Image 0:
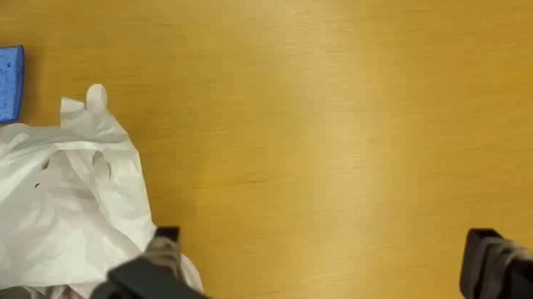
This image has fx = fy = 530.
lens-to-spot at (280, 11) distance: 20.8 inches
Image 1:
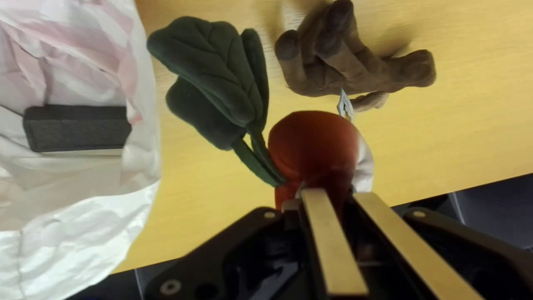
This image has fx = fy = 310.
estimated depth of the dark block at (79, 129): 15.1 inches
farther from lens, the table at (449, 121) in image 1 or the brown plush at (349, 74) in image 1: the table
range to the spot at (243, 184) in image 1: 25.2 inches
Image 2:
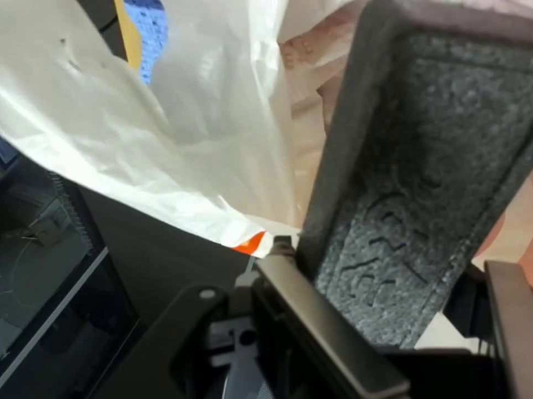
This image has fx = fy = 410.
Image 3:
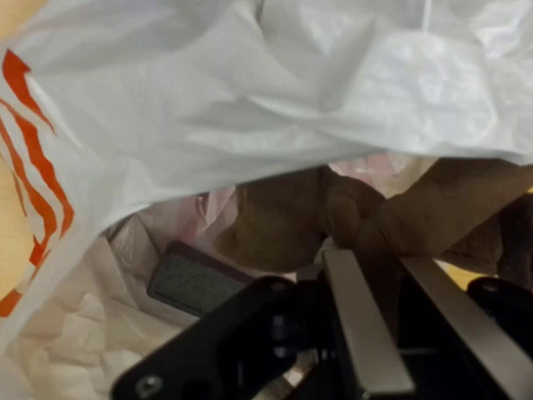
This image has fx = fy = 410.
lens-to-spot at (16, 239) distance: 16.0 inches
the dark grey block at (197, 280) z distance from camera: 15.3 inches
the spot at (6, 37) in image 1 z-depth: 11.5 inches
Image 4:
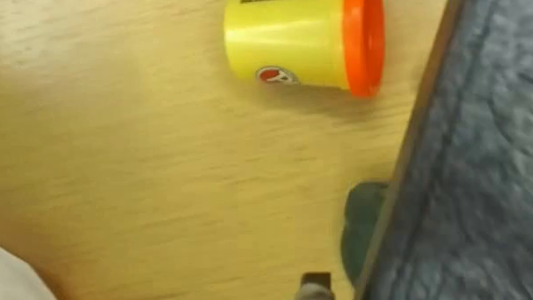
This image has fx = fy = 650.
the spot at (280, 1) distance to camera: 10.4 inches
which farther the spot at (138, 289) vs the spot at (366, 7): the spot at (138, 289)
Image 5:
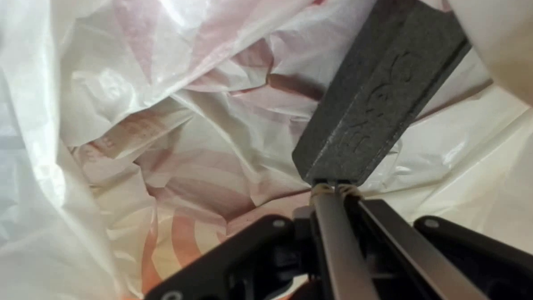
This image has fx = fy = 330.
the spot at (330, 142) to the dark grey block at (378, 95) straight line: 1.5 inches
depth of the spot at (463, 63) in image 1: 19.4 inches
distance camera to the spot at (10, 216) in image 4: 13.1 inches
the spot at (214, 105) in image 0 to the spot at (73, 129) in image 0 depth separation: 4.3 inches
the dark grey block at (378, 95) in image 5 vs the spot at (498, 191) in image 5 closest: the dark grey block at (378, 95) in image 5
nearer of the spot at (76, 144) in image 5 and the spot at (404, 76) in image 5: the spot at (404, 76) in image 5
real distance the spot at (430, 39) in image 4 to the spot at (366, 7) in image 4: 1.7 inches
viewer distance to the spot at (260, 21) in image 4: 10.5 inches
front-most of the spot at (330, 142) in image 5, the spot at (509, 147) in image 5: the spot at (330, 142) in image 5
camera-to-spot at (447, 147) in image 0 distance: 23.5 inches
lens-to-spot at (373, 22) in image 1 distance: 15.4 inches
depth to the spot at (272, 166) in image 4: 11.9 inches
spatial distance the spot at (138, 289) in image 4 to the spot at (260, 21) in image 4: 5.7 inches
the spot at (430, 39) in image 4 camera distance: 11.2 inches
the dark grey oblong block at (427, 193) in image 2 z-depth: 4.2 inches
